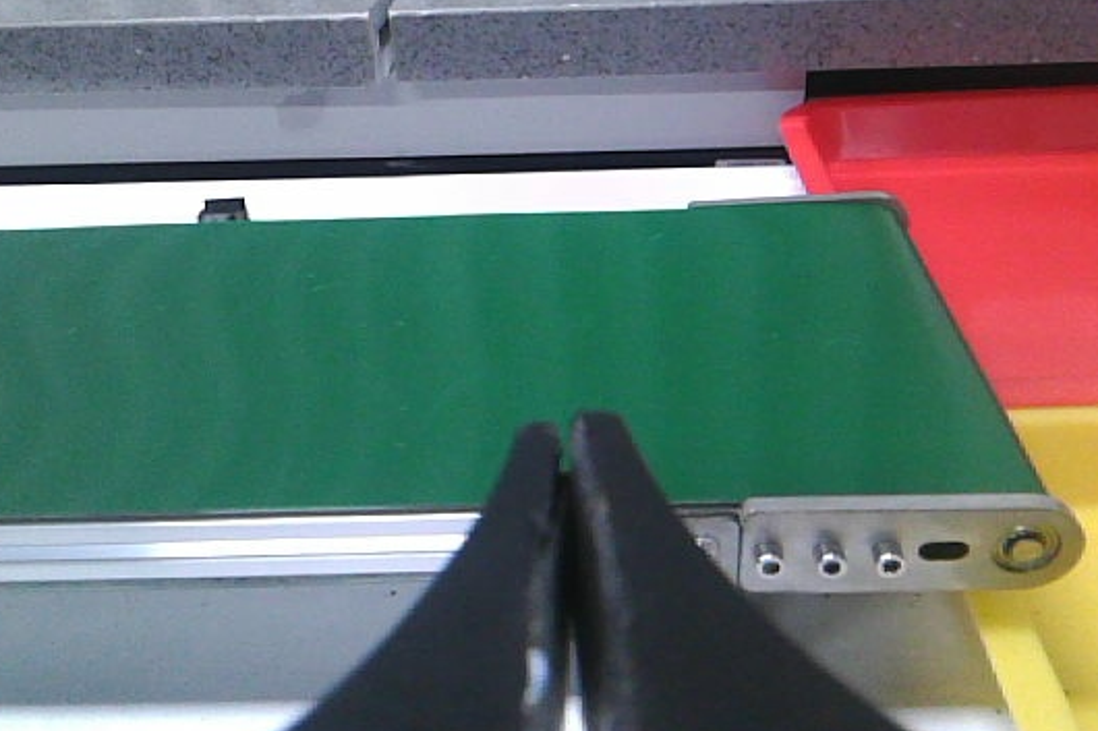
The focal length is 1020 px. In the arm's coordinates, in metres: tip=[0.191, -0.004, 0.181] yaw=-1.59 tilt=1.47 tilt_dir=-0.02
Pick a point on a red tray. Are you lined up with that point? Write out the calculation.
Red tray: at (1022, 222)
Spot straight below the gripper: below the image
Gap right in the image ≈ 0.212 m
Gap up in the image ≈ 0.354 m
Image right, in the arm's axes = (cos(yaw), sin(yaw)) = (cos(-1.59), sin(-1.59)) = (-0.019, -1.000)
Image up, in the arm's axes = (-sin(yaw), cos(yaw)) = (1.000, -0.019)
Move = gap right × image right + gap up × image up = 0.212 × (-0.019, -1.000) + 0.354 × (1.000, -0.019) = (0.350, -0.219) m
New position = tip + move = (0.191, -0.004) + (0.350, -0.219) = (0.541, -0.223) m
Length of the move = √(0.350² + (-0.219)²) = 0.413 m
Lined up (within 0.02 m)? 0.413 ≥ 0.02, so no
